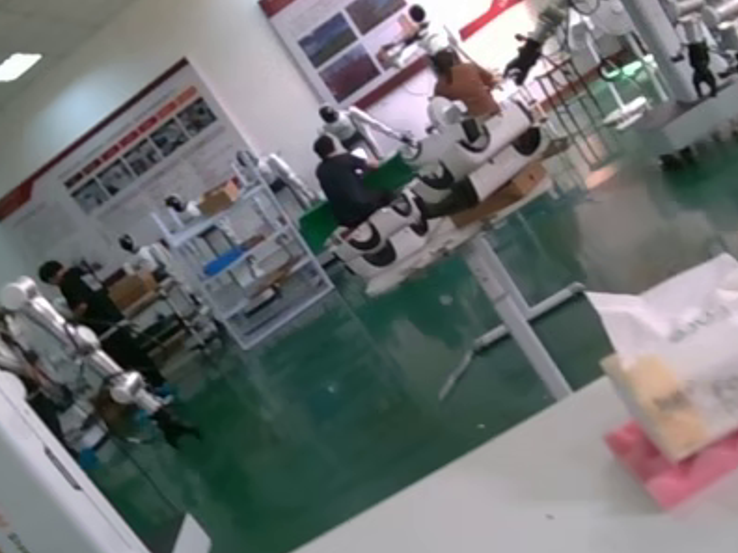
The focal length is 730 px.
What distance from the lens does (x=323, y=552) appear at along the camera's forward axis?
880 millimetres

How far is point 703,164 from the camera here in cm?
353.4

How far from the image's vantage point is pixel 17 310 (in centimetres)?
284.0

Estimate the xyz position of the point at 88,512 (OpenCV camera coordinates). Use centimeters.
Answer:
(-95.2, 80.5, 246.7)

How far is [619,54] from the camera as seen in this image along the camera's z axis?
5700mm

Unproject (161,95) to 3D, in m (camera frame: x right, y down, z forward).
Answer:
(-1.842, -1.603, 6.544)

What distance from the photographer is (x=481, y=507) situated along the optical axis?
0.757 meters

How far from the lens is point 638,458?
0.626 m

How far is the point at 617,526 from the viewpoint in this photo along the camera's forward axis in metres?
0.605

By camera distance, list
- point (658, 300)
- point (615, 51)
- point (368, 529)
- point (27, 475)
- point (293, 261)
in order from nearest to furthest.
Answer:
point (658, 300) < point (368, 529) < point (27, 475) < point (615, 51) < point (293, 261)

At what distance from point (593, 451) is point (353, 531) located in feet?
1.057

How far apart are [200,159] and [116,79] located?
1025 millimetres

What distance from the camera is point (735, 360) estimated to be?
1.824ft

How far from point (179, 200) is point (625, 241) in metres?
4.399

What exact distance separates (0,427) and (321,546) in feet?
6.039

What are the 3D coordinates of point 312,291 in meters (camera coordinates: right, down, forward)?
(-0.511, 0.138, 6.633)

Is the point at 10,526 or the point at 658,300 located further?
the point at 10,526

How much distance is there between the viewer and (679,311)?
24.47 inches

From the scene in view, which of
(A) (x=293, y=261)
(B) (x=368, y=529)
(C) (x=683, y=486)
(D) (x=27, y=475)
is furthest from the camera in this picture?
(A) (x=293, y=261)

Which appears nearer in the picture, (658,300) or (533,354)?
(658,300)

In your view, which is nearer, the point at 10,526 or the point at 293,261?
the point at 10,526

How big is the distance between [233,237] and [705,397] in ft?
20.314

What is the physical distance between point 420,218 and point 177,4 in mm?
5237
